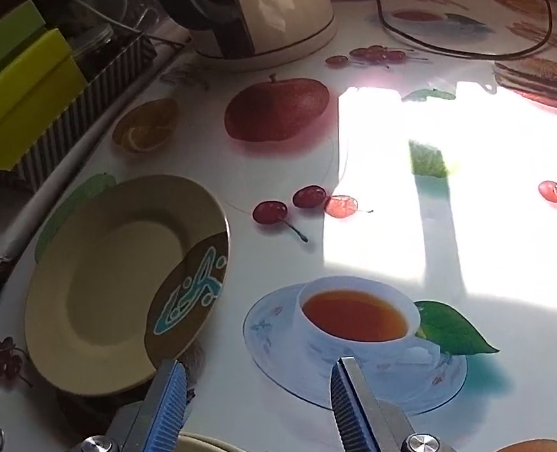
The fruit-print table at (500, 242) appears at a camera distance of 188mm.
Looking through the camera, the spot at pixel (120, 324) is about 205mm away.
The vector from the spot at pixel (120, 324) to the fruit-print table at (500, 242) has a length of 215mm.
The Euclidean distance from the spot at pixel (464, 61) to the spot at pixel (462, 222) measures 174mm.
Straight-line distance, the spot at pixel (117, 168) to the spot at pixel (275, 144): 134mm.
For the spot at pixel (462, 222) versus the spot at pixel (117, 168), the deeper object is the spot at pixel (117, 168).
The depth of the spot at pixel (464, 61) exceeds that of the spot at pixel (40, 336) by 85mm.
